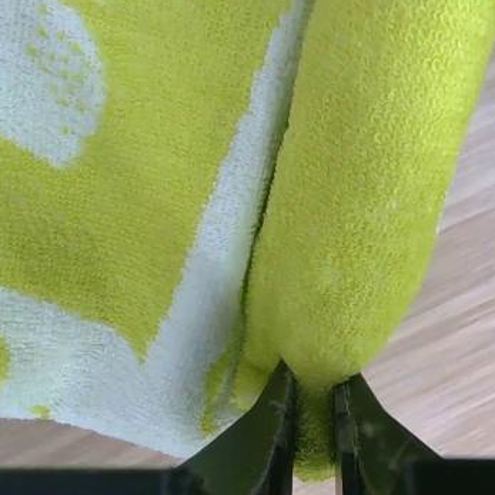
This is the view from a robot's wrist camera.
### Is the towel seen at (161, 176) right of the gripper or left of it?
Left.

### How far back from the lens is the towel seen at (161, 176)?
12.5 cm.

